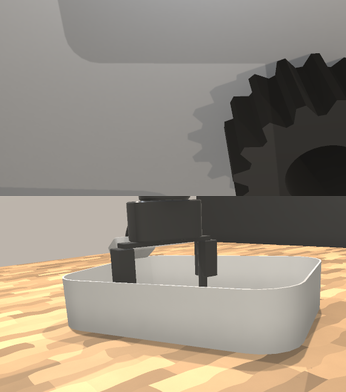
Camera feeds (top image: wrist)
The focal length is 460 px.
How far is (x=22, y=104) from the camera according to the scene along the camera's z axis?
95mm

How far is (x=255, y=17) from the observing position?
0.276 ft

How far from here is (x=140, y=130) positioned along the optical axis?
0.323 ft

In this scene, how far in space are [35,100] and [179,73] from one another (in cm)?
3.0

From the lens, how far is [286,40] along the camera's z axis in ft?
0.285

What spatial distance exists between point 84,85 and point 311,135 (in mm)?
44

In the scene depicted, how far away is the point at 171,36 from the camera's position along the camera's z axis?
86 millimetres

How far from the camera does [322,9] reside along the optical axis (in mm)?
83

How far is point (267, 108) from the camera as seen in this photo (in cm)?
8.2

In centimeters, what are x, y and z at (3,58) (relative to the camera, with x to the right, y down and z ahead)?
(-3.3, -0.8, 8.9)

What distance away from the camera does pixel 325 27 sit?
0.086 m

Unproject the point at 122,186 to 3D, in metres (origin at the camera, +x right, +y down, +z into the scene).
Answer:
(-0.012, 0.021, 0.108)

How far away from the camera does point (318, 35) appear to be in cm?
8.6

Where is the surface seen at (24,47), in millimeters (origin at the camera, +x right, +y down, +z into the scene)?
(-28, -10, 87)
